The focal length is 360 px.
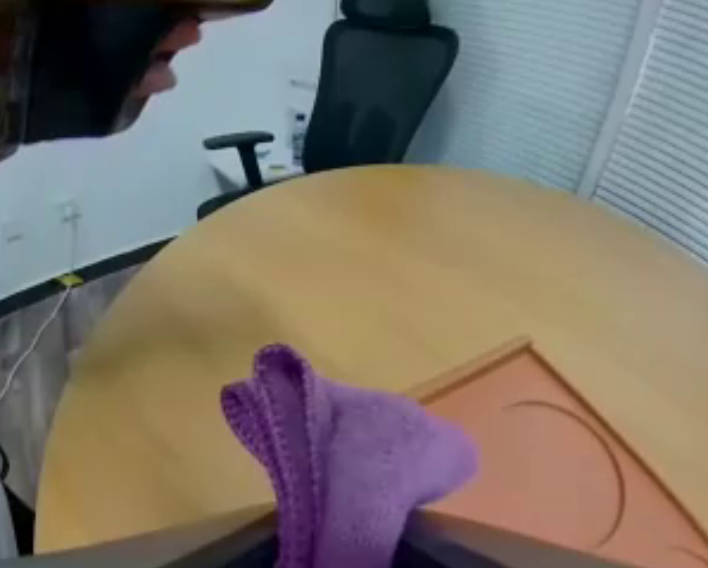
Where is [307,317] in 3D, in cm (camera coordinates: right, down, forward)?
(-4.3, 3.0, 32.8)

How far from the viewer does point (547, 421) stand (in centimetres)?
17.6

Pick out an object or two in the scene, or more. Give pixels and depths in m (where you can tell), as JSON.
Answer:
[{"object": "box", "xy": [564, 469], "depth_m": 0.153}, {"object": "cloth", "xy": [336, 469]}]

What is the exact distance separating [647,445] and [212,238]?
50.4 centimetres

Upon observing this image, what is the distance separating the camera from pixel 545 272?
0.44 meters

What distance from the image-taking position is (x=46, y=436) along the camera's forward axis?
0.90 metres

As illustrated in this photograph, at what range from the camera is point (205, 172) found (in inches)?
64.37

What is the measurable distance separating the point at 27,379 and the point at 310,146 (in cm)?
139.8

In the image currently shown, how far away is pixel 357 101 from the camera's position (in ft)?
3.71

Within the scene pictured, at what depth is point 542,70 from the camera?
831 millimetres

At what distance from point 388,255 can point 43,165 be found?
5.156ft

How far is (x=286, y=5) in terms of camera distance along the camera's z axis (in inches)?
55.81

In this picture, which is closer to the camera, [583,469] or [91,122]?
[91,122]

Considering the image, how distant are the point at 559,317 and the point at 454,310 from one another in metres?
0.13

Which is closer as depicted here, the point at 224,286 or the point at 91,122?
the point at 91,122

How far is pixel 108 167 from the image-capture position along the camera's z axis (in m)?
1.35

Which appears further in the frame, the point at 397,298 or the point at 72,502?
the point at 397,298

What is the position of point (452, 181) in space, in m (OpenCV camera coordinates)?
(0.184, -0.194, 0.662)
